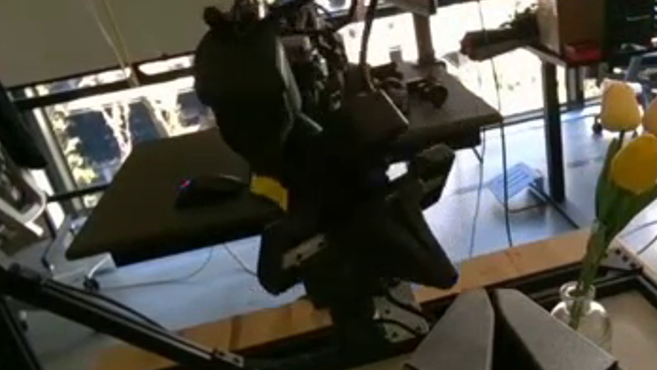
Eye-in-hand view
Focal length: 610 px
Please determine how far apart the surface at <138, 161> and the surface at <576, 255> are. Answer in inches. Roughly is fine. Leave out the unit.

42

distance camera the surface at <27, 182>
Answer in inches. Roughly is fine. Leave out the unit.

105

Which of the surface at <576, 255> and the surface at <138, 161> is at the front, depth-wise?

surface at <576, 255>

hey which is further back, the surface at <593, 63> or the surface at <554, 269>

surface at <593, 63>

